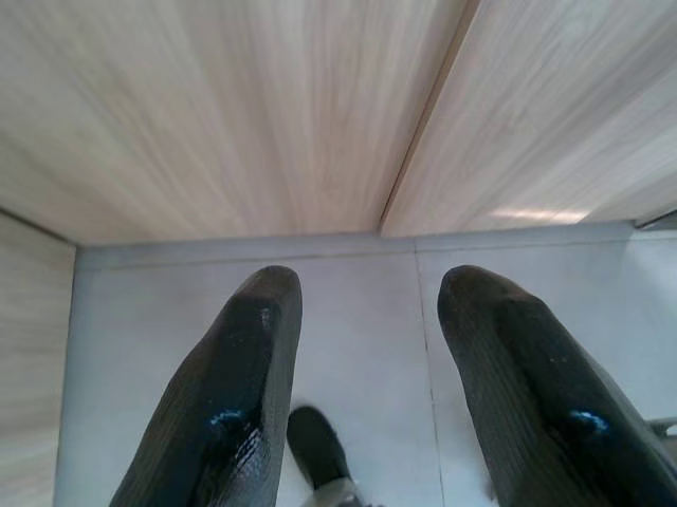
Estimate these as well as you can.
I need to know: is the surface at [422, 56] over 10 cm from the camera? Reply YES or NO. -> YES
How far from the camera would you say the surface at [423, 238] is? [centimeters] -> Approximately 77 cm.
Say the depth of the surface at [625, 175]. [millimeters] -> Looks like 573 mm.
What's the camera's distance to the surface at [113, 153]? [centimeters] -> Around 43 cm.
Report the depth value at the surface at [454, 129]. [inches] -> Around 16 in.
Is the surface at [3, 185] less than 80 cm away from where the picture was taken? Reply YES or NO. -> YES
